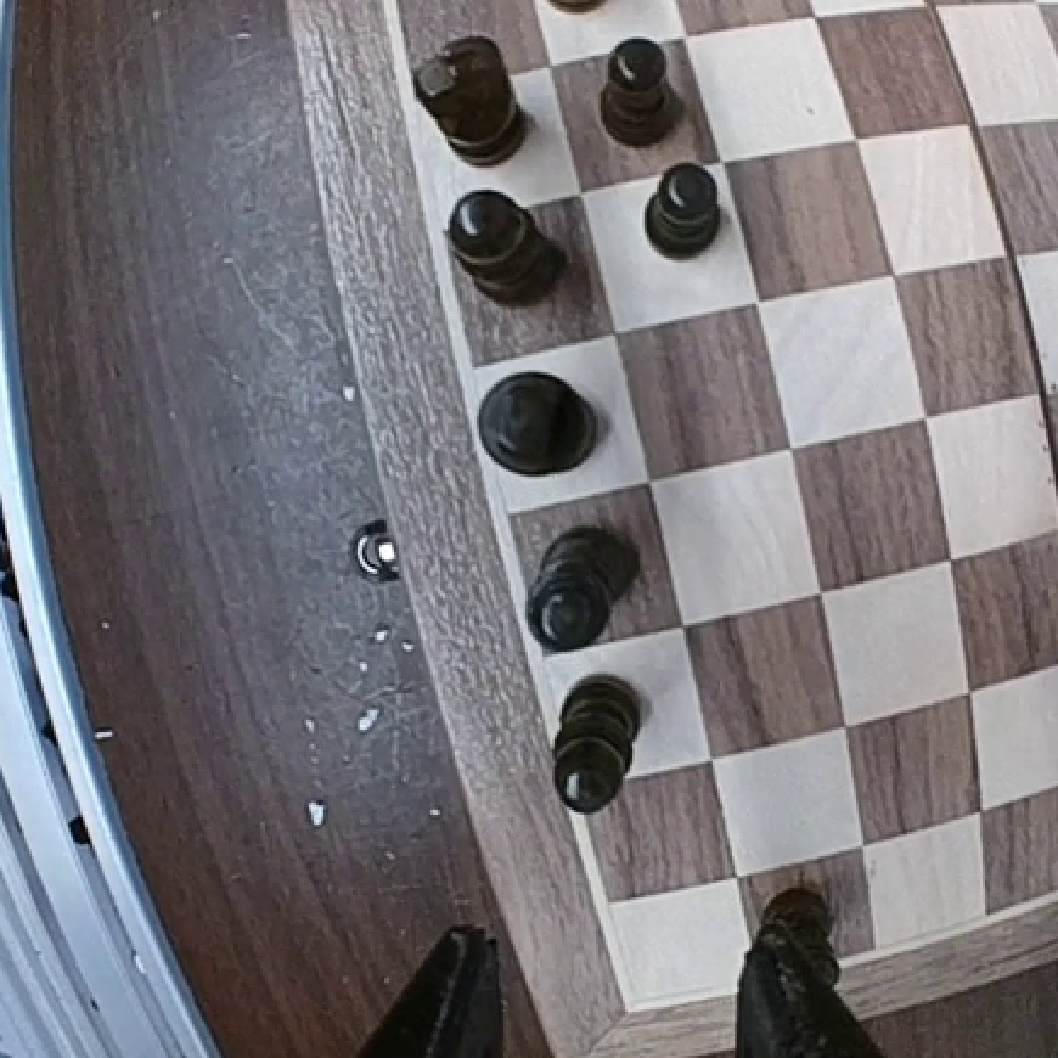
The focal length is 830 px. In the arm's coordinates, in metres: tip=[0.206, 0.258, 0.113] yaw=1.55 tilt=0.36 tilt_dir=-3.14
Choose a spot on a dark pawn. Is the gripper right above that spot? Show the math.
Dark pawn: at (599, 721)
Going straight down, the gripper lands at: (619, 753)
Gap right in the picture ≈ -0.003 m
Gap up in the picture ≈ 0.015 m
Picture right, in the arm's axes = (cos(yaw), sin(yaw)) = (cos(1.55), sin(1.55)) = (0.021, 1.000)
Picture up, in the arm's axes = (-sin(yaw), cos(yaw)) = (-1.000, 0.021)
Move = gap right × picture right + gap up × picture up = -0.003 × (0.021, 1.000) + 0.015 × (-1.000, 0.021) = (-0.015, -0.003) m
Target = tip + move = (0.206, 0.258) + (-0.015, -0.003) = (0.191, 0.255) m
Distance to move = √((-0.015)² + (-0.003)²) = 0.015 m
Lined up (within 0.02 m)? 0.015 < 0.02, so yes
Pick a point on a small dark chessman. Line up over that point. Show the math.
Small dark chessman: at (463, 86)
Going straight down, the gripper lands at: (619, 753)
Gap right in the picture ≈ -0.024 m
Gap up in the picture ≈ 0.127 m
Picture right, in the arm's axes = (cos(yaw), sin(yaw)) = (cos(1.55), sin(1.55)) = (0.021, 1.000)
Picture up, in the arm's axes = (-sin(yaw), cos(yaw)) = (-1.000, 0.021)
Move = gap right × picture right + gap up × picture up = -0.024 × (0.021, 1.000) + 0.127 × (-1.000, 0.021) = (-0.128, -0.021) m
Target = tip + move = (0.206, 0.258) + (-0.128, -0.021) = (0.078, 0.237) m
Distance to move = √((-0.128)² + (-0.021)²) = 0.130 m
Lined up before the move (within 0.02 m)? 0.130 ≥ 0.02, so no
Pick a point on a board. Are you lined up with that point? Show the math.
Board: at (940, 487)
Going straight down, the gripper lands at: (619, 753)
Gap right in the picture ≈ 0.068 m
Gap up in the picture ≈ 0.055 m
Picture right, in the arm's axes = (cos(yaw), sin(yaw)) = (cos(1.55), sin(1.55)) = (0.021, 1.000)
Picture up, in the arm's axes = (-sin(yaw), cos(yaw)) = (-1.000, 0.021)
Move = gap right × picture right + gap up × picture up = 0.068 × (0.021, 1.000) + 0.055 × (-1.000, 0.021) = (-0.054, 0.069) m
Target = tip + move = (0.206, 0.258) + (-0.054, 0.069) = (0.152, 0.327) m
Distance to move = √((-0.054)² + 0.069²) = 0.088 m
Lined up (within 0.02 m)? 0.088 ≥ 0.02, so no
